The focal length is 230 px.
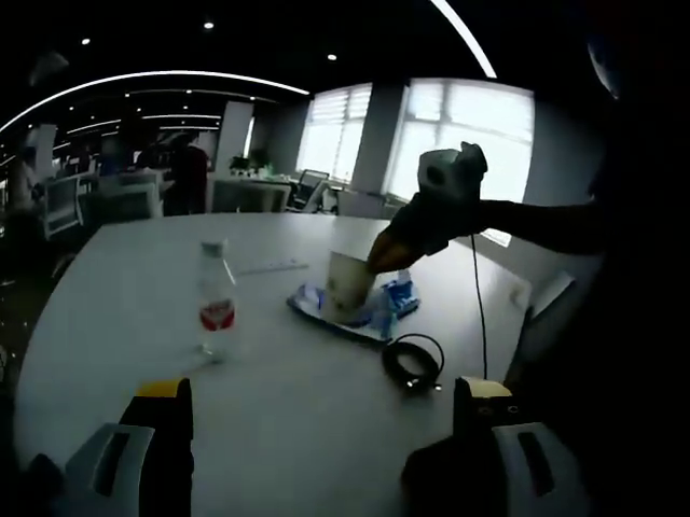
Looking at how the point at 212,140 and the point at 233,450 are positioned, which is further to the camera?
the point at 212,140

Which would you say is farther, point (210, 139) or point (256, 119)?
point (256, 119)

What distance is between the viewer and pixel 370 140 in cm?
300.9

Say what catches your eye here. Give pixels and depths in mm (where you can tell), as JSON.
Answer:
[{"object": "white desk", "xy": [128, 312]}, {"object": "blue packet", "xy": [394, 304], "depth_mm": 494}]

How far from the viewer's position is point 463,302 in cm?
58.1

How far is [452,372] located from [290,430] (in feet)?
0.944

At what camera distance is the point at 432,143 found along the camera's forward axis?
2.282 m

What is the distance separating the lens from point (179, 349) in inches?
11.09

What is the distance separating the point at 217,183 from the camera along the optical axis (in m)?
1.329

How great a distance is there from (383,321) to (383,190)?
294.7cm

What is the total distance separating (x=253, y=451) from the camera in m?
0.185

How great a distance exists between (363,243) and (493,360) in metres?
0.604

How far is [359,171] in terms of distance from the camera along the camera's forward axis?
3305 mm

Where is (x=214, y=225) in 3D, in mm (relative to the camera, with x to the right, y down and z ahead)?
(-457, -183, 777)

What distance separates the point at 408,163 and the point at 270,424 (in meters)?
3.127

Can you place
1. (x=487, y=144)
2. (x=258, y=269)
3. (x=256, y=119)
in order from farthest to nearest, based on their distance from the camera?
(x=256, y=119), (x=487, y=144), (x=258, y=269)

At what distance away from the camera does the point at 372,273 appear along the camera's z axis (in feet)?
0.888

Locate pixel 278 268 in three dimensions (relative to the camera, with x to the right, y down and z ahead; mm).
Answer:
(-138, -12, 565)
